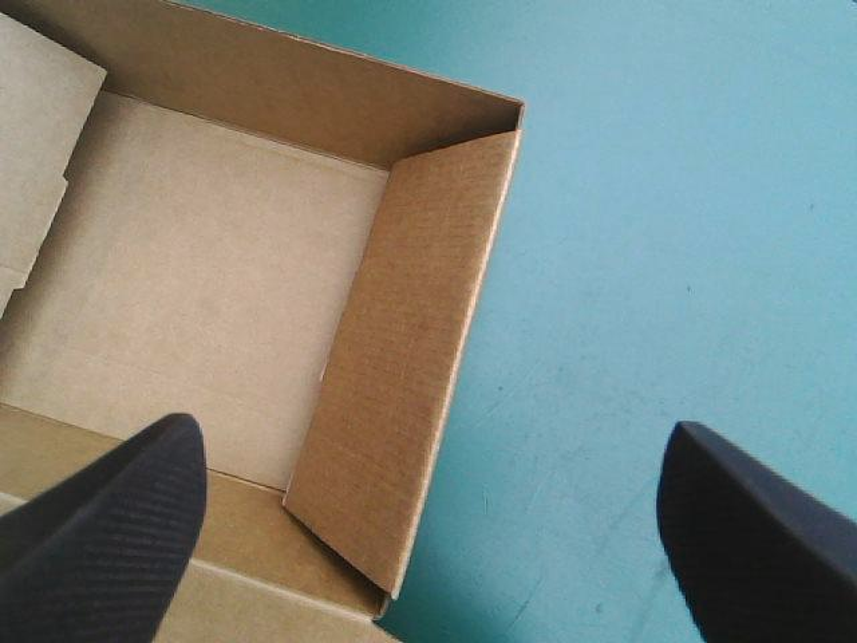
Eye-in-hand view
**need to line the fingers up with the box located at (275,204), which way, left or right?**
left

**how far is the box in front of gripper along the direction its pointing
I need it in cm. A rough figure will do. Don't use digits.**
twenty-six centimetres

